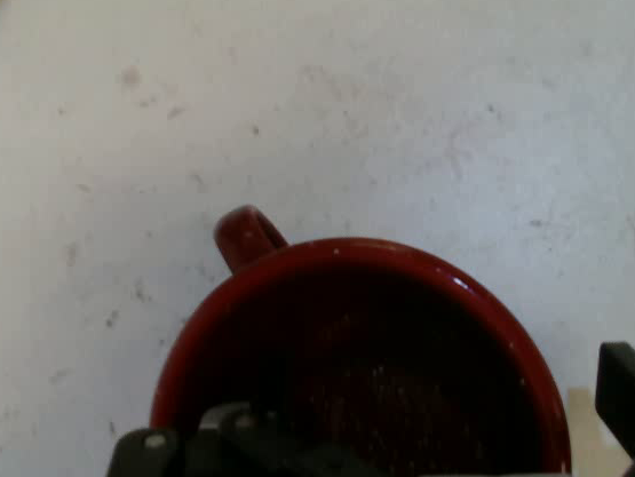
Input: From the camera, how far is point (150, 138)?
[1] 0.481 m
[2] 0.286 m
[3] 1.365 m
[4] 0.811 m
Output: 2
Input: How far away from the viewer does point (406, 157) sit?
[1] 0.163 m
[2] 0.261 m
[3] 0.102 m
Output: 2
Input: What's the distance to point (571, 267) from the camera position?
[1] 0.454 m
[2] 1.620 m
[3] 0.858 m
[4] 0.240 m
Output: 4
